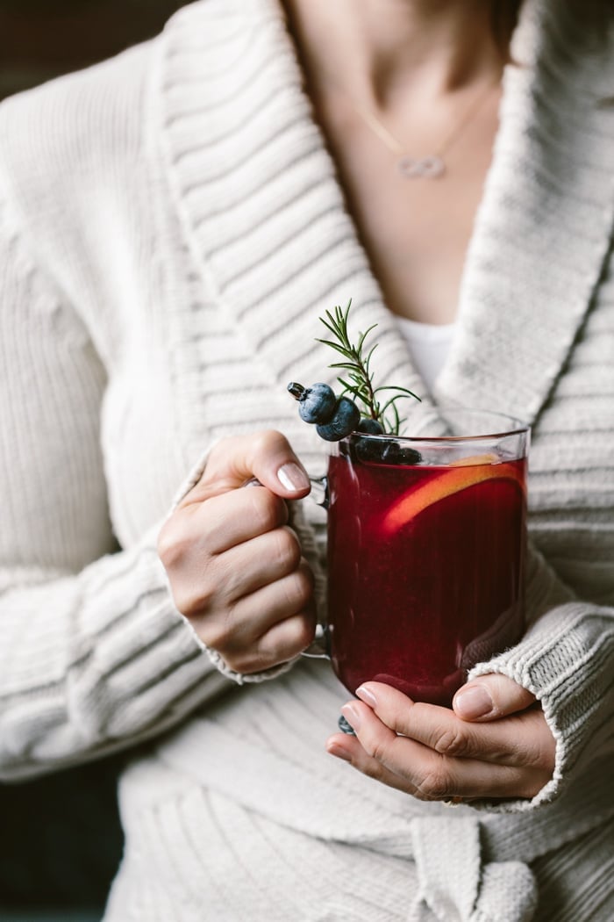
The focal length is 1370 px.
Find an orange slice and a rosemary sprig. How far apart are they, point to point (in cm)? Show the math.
Orange slice: at (444, 490), depth: about 54.4 cm
Rosemary sprig: at (361, 371), depth: about 55.9 cm
Difference across the image: about 5.8 cm
Depth difference = 55.9 - 54.4 = 1.5 cm
Total distance = sqrt(difference across the image^2 + depth difference^2) = sqrt(5.8^2 + 1.5^2) = 6.0 cm
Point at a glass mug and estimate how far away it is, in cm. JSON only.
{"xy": [425, 552], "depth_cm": 55.5}
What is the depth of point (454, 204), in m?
0.796
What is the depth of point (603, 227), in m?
0.765
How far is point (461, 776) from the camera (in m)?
0.564
